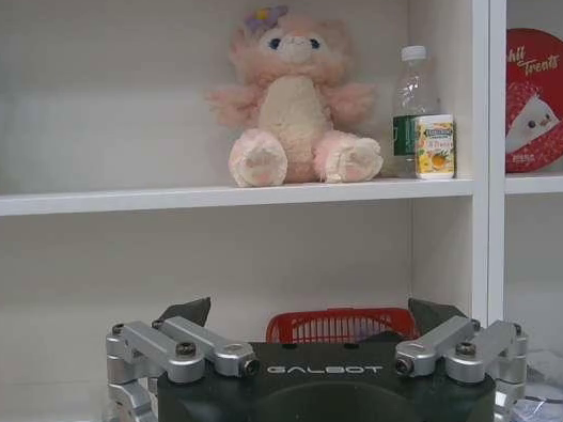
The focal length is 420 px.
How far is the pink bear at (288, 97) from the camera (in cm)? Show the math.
True span ≈ 23.3 cm
Edges: (212, 107), (373, 87)
Apparent span = sqrt((373 - 212)^2 + (107 - 87)^2) = 162 px
Distance = focal length * true span / apparent span = 420 * 23.3 / 162 = 60.4 cm
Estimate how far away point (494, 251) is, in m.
0.488
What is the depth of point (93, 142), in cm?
70.1
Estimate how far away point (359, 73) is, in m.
0.694
